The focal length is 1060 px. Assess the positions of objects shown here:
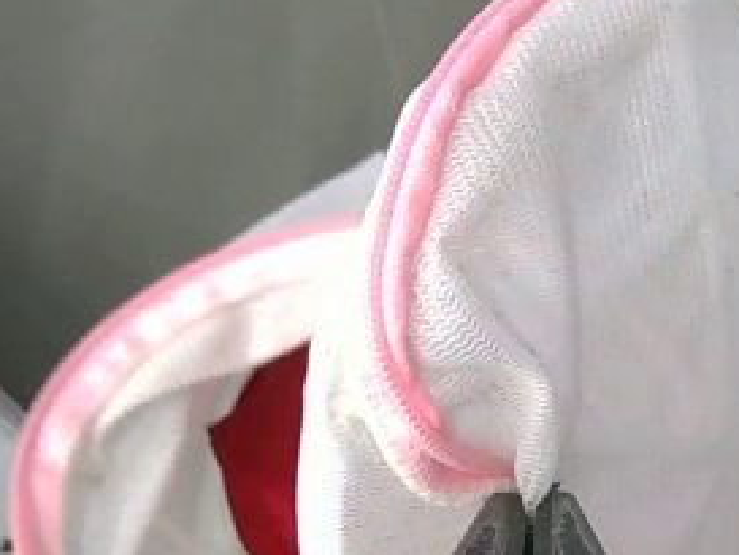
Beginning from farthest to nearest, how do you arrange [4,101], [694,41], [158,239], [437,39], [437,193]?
[4,101], [158,239], [437,39], [694,41], [437,193]

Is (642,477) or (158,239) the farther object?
(158,239)

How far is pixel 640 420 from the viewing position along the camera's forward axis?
0.529 ft

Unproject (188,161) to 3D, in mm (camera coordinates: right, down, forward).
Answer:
(-79, -51, 500)

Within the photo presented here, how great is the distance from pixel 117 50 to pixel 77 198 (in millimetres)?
79

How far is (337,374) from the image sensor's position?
141 millimetres

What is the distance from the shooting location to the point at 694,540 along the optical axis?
6.96 inches

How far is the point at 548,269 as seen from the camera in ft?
0.467

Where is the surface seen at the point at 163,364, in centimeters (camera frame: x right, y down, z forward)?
(-5.2, 2.3, 28.6)

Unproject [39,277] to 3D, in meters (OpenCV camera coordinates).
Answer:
(-0.153, 0.001, 0.537)

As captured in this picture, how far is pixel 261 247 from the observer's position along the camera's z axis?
282 mm

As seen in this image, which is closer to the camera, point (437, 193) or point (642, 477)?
point (437, 193)

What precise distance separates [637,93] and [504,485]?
60 millimetres

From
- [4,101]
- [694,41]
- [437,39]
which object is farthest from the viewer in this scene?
[4,101]

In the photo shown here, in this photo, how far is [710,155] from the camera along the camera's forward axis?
16.2 centimetres

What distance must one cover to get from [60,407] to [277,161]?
207mm

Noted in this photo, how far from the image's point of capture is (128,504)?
0.928 feet

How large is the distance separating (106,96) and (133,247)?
0.093 m

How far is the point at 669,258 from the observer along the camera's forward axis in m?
0.160

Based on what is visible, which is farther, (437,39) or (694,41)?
(437,39)

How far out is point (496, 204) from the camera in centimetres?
13.9

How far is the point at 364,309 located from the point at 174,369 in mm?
162

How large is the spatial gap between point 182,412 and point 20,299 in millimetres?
272
